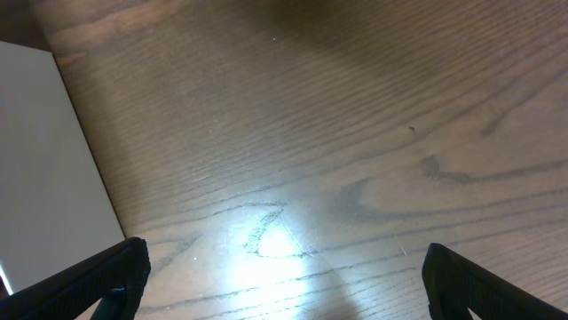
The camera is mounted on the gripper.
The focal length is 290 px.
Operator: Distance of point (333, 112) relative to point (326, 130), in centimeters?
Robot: 1.6 cm.
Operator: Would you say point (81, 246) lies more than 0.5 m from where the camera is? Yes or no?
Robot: No.
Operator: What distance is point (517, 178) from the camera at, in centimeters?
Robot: 23.8 cm.
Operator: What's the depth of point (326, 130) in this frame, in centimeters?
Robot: 24.0 cm.
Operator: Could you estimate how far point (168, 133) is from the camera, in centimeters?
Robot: 24.7 cm.
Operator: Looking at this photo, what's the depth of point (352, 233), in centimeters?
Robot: 25.4 cm.
